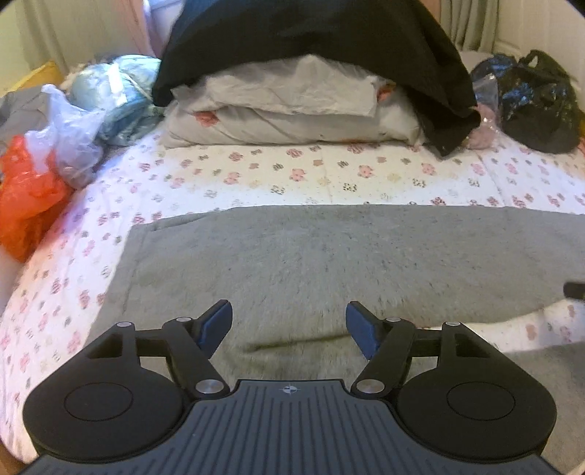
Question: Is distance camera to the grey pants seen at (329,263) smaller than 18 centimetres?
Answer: No

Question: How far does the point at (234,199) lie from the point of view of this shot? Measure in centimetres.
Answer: I'd estimate 42 centimetres.

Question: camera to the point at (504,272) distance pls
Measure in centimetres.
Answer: Maybe 26 centimetres.

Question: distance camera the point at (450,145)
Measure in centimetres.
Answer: Around 41 centimetres.

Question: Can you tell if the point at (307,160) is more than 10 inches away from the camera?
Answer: Yes

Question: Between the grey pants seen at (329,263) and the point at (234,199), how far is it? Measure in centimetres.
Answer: About 20 centimetres apart.

